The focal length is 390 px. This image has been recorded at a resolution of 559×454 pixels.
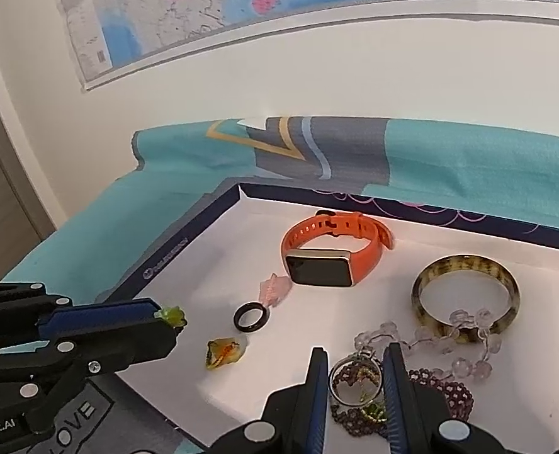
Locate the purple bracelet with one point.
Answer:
[451, 392]

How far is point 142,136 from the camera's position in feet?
1.887

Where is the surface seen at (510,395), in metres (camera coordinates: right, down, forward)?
(0.104, 0.077, 0.142)

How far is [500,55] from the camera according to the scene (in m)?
0.238

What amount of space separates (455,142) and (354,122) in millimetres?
98

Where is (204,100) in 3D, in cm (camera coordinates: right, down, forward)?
(-10.1, -16.3, 47.7)

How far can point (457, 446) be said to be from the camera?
0.063m

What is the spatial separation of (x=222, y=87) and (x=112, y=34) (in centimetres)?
25.8

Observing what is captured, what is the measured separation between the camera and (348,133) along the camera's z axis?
0.349 metres

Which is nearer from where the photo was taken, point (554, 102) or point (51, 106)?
point (554, 102)

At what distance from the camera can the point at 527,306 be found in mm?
177

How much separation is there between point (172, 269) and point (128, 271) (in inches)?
2.89

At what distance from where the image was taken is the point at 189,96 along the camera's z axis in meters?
0.492

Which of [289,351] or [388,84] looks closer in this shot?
[289,351]

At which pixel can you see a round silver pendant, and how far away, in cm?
(357, 383), 16.9 cm

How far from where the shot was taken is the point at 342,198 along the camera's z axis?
0.890 ft

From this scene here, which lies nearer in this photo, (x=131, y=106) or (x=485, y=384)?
(x=485, y=384)

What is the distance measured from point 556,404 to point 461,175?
8.17 inches

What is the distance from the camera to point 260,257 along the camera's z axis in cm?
28.5
